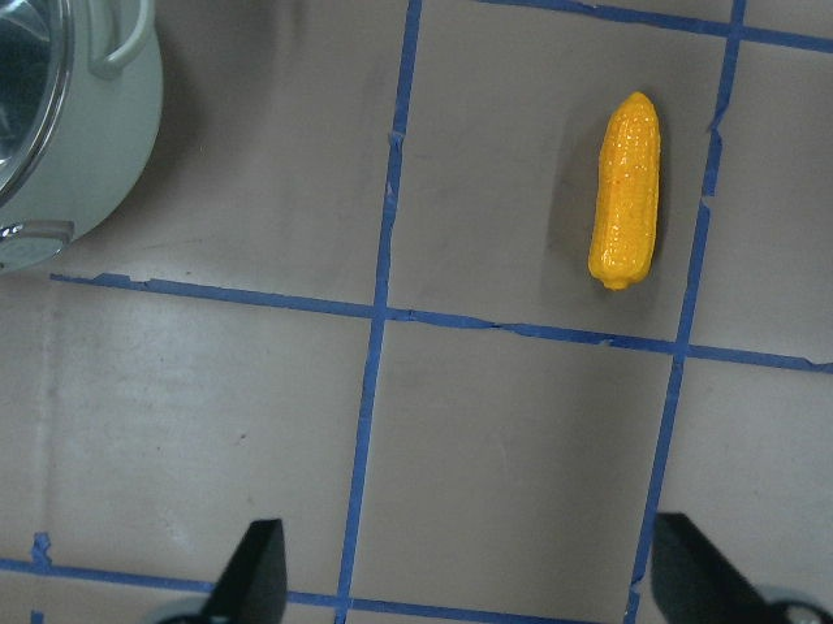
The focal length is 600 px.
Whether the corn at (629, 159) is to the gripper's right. Yes.
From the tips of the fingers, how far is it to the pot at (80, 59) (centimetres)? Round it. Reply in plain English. The Euclidean distance from the gripper fingertips to the pot at (80, 59) is 32 centimetres.
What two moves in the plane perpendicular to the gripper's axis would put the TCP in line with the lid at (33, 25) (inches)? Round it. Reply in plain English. The sideways and vertical offset from the gripper's axis to the lid at (33, 25) is 11 inches to the left and 9 inches up.
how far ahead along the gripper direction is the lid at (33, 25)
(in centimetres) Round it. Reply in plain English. The approach-axis offset between the TCP and the lid at (33, 25) is 26 centimetres.
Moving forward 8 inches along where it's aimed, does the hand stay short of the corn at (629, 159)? Yes.
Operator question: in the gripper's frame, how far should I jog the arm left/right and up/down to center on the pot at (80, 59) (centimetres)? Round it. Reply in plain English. The sideways and vertical offset from the gripper's axis to the pot at (80, 59) is 19 centimetres to the left and 18 centimetres up.
